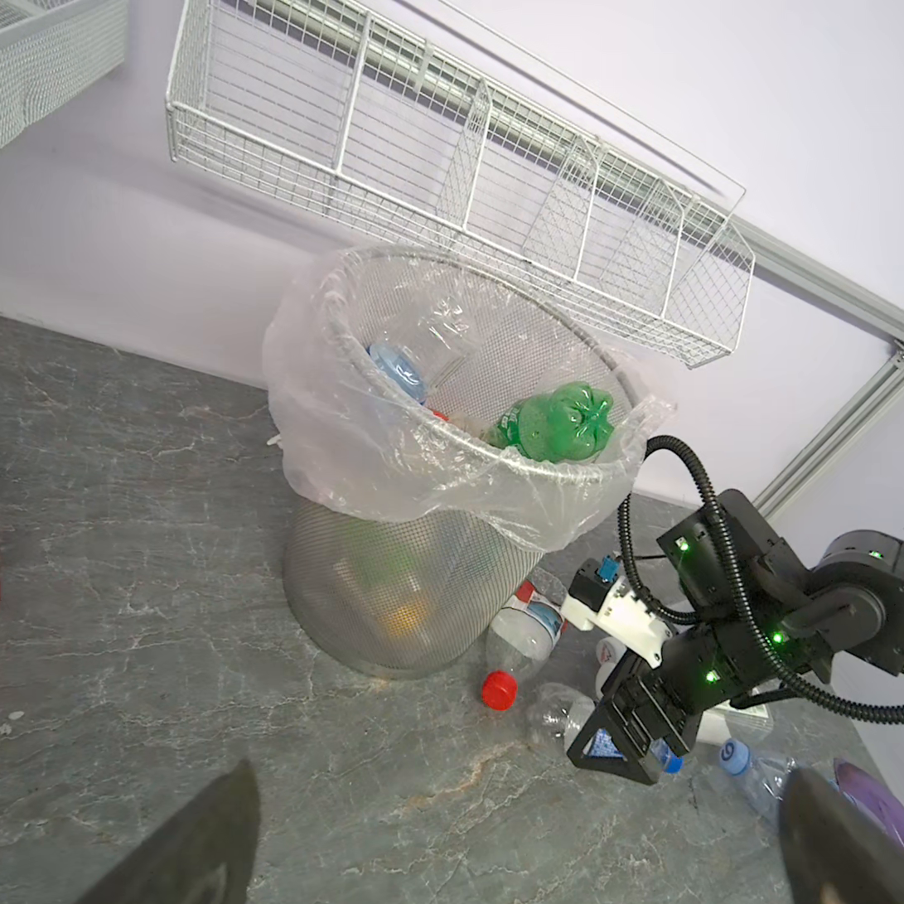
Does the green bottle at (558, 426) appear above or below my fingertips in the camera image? The green bottle at (558, 426) appears above the fingertips in the camera image.
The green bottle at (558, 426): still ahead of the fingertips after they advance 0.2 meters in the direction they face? yes
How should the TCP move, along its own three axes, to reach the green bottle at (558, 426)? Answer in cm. Move 5.0 centimeters to the right, 7.6 centimeters down and 37.4 centimeters forward.
